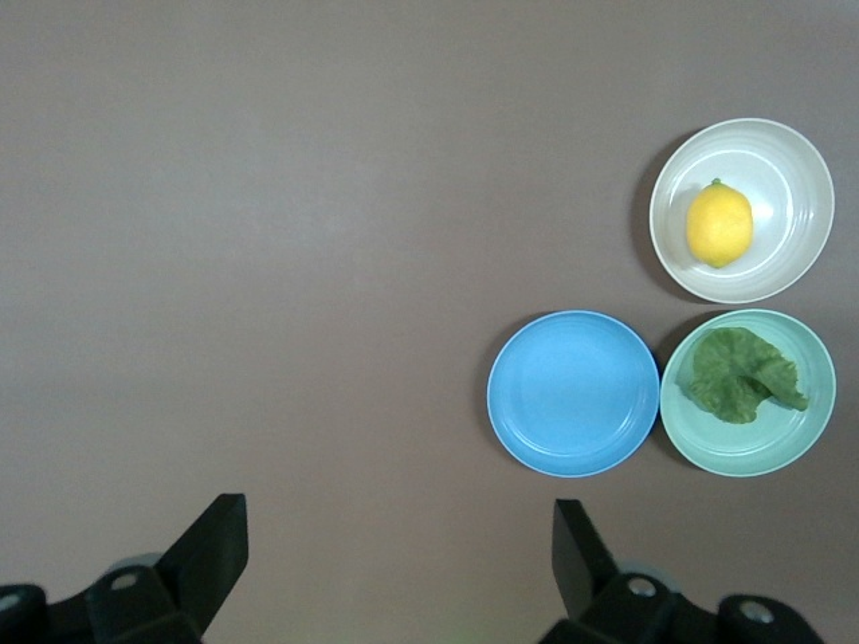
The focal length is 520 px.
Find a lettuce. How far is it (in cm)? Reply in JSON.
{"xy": [741, 372], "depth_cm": 59.9}
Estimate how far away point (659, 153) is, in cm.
57.7
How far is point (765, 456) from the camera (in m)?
0.608
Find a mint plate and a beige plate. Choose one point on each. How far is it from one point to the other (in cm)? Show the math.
Mint plate: pixel (738, 456), depth ≈ 61.1 cm
Beige plate: pixel (795, 160), depth ≈ 55.6 cm
Offset in the image plane ≈ 33.5 cm
Depth offset = 61.1 − 55.6 = 5.5 cm
Straight-line distance = √(offset in the image plane² + depth offset²) = √(33.5² + 5.5²) = 33.9 cm
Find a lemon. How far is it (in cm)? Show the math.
Location: (720, 224)
Edges: (701, 261), (738, 193)
Size in pixels = √((738 − 701)² + (261 − 193)²) = 77 px
True size ≈ 7.6 cm
Depth = focal length × true size ÷ size in pixels = 520 × 7.6 ÷ 77 = 51.3 cm
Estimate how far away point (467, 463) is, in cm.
63.5
